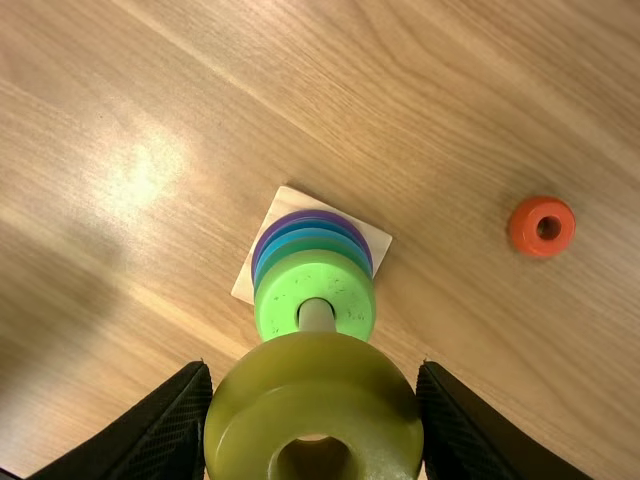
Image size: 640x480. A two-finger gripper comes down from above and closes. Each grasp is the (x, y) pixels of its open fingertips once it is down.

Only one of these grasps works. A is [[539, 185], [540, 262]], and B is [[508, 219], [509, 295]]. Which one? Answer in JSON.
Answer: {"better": "A", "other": "finger_hits_object"}

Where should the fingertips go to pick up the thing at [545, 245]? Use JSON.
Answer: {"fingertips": [[523, 267], [547, 181]]}

